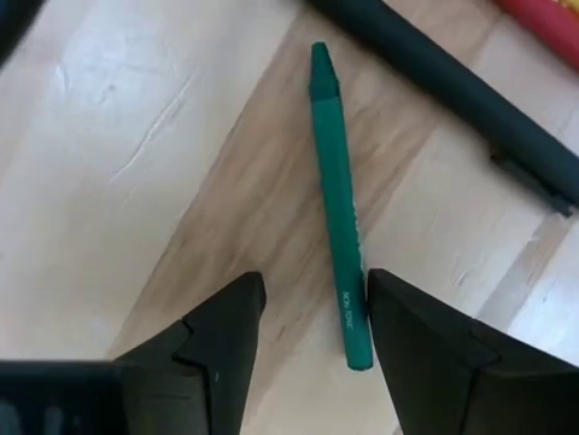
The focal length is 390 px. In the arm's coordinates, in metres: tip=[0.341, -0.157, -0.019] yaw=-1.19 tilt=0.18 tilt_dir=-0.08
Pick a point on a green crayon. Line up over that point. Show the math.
Green crayon: at (337, 195)
Spot straight below the gripper: (314, 289)
Gap right in the image ≈ 0.002 m
Gap up in the image ≈ 0.028 m
Image right, in the arm's axes = (cos(yaw), sin(yaw)) = (cos(-1.19), sin(-1.19)) = (0.372, -0.928)
Image up, in the arm's axes = (-sin(yaw), cos(yaw)) = (0.928, 0.372)
Move = gap right × image right + gap up × image up = 0.002 × (0.372, -0.928) + 0.028 × (0.928, 0.372) = (0.027, 0.009) m
Goal = tip + move = (0.341, -0.157) + (0.027, 0.009) = (0.368, -0.148) m
Length of the move = √(0.027² + 0.009²) = 0.028 m
Lined up before the move (within 0.02 m)? 0.028 ≥ 0.02, so no
